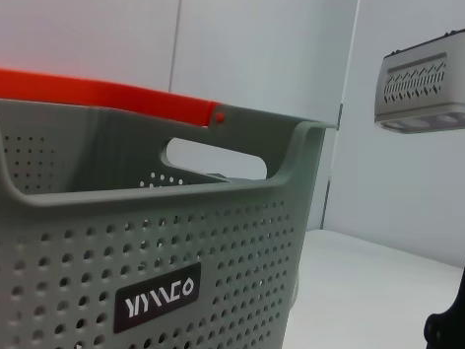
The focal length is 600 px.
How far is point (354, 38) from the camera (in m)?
0.949
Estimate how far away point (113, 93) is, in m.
0.541
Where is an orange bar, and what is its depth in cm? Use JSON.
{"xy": [99, 95], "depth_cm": 53.8}
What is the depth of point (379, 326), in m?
0.592
